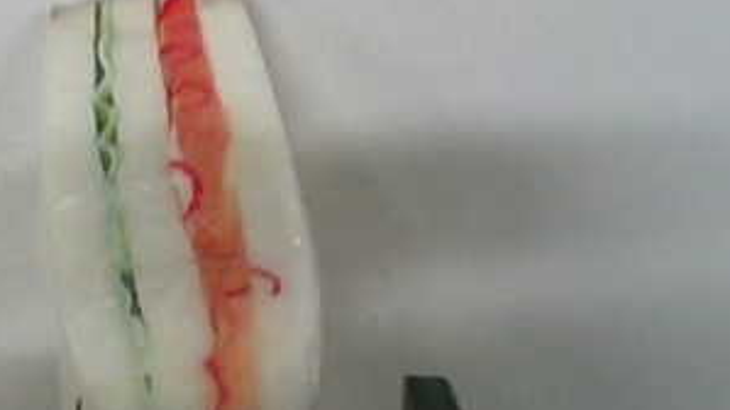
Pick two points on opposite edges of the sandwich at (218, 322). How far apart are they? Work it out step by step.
Physical span ≈ 5.0 cm
Opposite edges: (61, 341), (320, 310)
Span in pixels = √((320 - 61)² + (341 - 310)²) = 261 px
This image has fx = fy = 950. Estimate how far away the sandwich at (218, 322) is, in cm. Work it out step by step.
Depth = focal length × physical span / span in pixels = 950 × 5.0 / 261 = 18.2 cm
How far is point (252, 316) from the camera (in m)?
0.180
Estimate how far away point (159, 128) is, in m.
0.203
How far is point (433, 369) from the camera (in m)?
0.250
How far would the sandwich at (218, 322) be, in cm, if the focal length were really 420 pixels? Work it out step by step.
Depth = focal length × physical span / span in pixels = 420 × 5.0 / 261 = 8.0 cm
